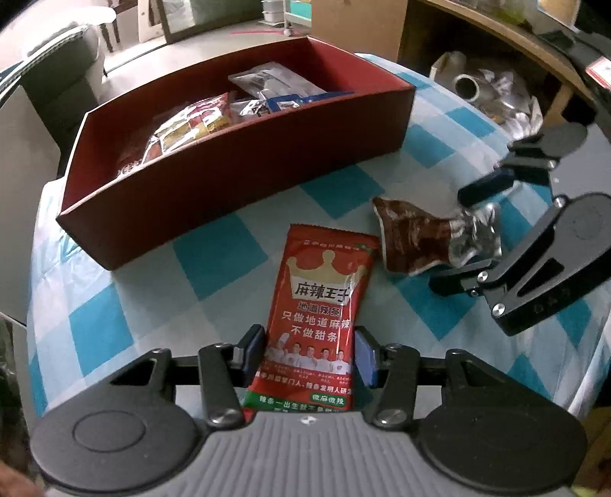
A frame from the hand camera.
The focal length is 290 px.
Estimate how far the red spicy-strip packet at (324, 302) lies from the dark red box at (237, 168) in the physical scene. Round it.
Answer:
0.10 m
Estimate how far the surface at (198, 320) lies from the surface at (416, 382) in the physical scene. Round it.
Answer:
0.14 m
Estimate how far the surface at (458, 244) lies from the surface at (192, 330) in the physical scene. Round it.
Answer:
0.19 m
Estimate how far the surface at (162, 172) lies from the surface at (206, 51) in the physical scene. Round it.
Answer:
1.39 m
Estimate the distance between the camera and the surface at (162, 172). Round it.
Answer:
0.15 m
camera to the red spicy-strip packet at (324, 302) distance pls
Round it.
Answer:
0.16 m
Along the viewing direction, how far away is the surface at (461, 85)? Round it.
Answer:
0.44 m
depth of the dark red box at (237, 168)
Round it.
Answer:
0.18 m
